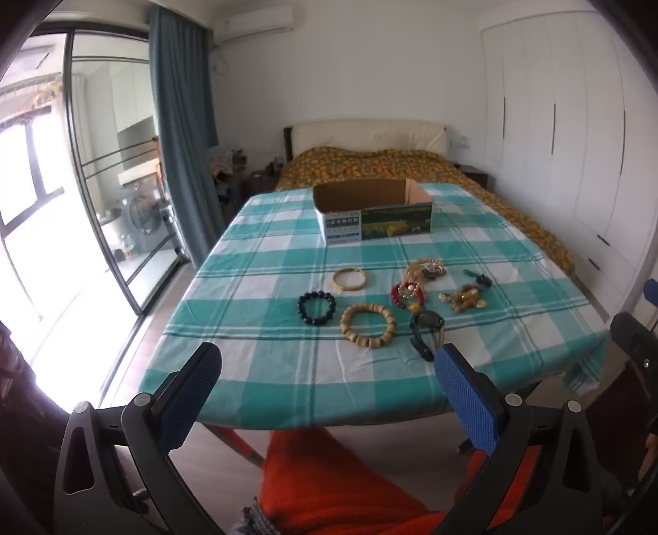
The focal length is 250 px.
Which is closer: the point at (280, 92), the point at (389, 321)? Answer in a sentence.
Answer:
When the point at (280, 92) and the point at (389, 321) are compared by distance to the camera, the closer is the point at (389, 321).
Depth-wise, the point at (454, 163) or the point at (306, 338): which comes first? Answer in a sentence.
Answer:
Of the two, the point at (454, 163) and the point at (306, 338), the one nearest the camera is the point at (306, 338).
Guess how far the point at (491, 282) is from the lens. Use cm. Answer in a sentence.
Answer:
From the viewpoint of this photo, the point at (491, 282) is 41 cm away.
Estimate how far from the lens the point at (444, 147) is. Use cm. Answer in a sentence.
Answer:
The camera is separated from the point at (444, 147) by 222 cm.
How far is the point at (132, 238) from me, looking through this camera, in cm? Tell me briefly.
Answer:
The point at (132, 238) sits 173 cm from the camera.
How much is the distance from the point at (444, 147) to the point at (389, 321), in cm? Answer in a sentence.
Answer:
The straight-line distance between the point at (444, 147) and the point at (389, 321) is 257 cm.
